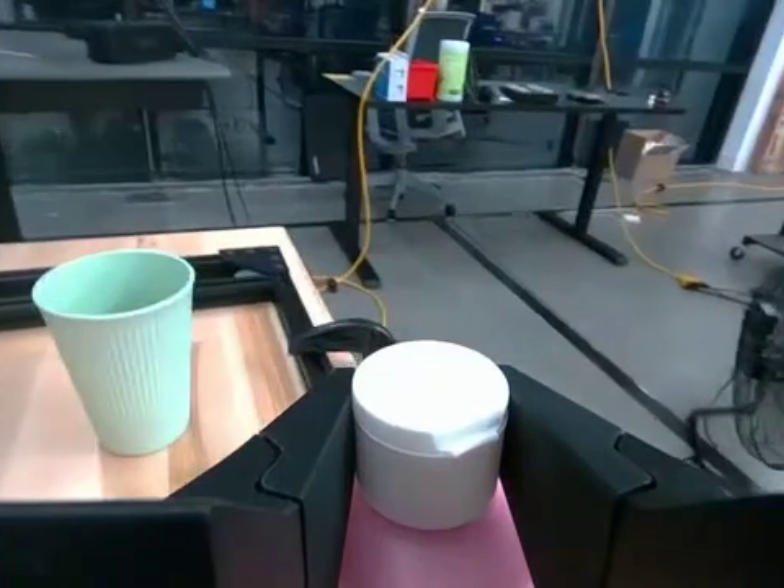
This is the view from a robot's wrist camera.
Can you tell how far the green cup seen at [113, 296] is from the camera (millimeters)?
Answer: 321 millimeters
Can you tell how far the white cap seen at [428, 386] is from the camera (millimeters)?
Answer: 92 millimeters
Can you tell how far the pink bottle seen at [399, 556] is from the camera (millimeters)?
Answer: 88 millimeters
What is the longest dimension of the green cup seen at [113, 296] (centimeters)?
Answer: 12.0 centimeters
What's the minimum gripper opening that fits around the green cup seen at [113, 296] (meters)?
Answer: 0.070 meters
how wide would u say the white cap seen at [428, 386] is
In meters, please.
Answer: 0.026 meters
